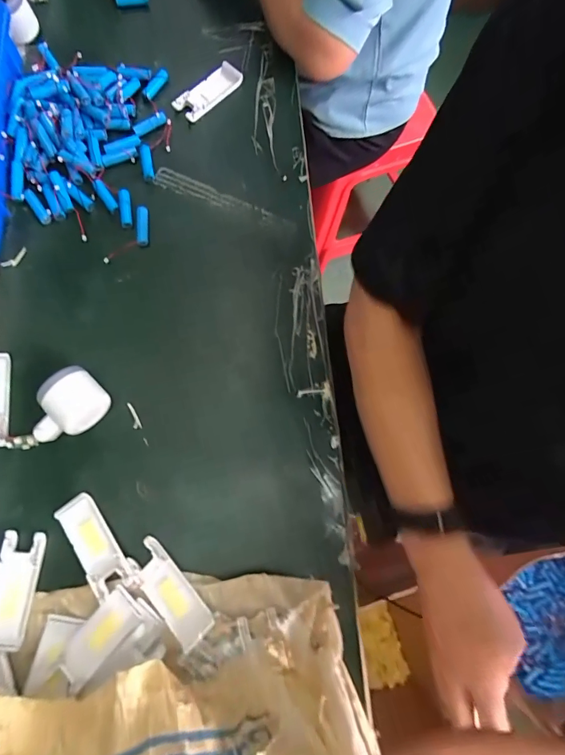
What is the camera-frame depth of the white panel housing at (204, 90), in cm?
53.8
